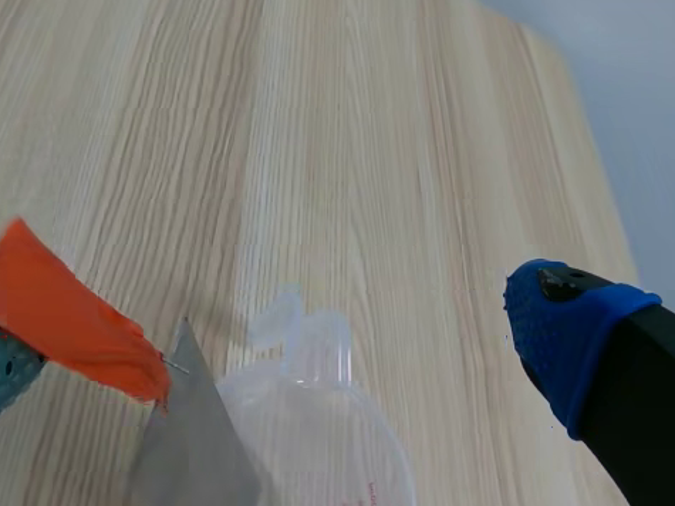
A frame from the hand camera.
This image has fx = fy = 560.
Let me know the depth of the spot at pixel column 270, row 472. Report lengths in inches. About 10.1 inches.
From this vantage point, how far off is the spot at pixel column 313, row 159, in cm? About 38.5 centimeters.
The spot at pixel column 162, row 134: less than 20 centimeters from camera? No.
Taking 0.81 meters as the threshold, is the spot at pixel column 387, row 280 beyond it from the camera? No.
